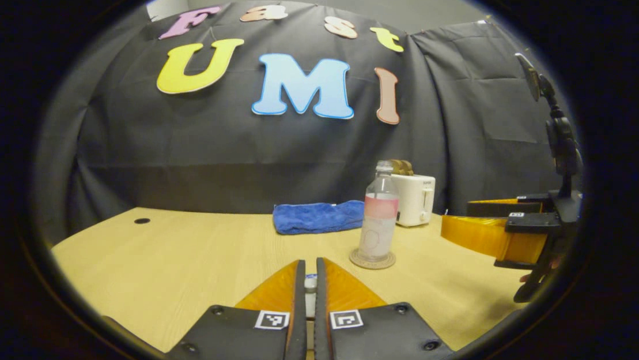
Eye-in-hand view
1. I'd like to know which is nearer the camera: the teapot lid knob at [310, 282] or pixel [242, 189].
the teapot lid knob at [310, 282]
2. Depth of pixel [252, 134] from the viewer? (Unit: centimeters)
approx. 58.5 cm
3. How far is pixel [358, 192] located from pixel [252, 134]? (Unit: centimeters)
approx. 47.4 cm
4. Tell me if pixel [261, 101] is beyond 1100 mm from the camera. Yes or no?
no
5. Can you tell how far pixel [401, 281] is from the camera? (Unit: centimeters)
approx. 23.2 cm
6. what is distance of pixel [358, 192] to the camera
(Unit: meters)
approx. 0.727 m
